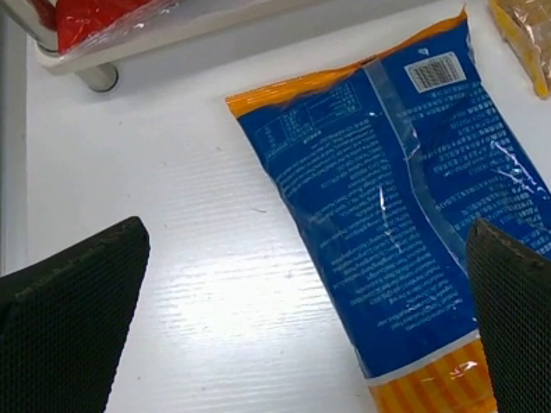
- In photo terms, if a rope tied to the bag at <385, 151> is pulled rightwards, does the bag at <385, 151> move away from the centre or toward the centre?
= away from the centre
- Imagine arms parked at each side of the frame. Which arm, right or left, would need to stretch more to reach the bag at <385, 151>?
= left
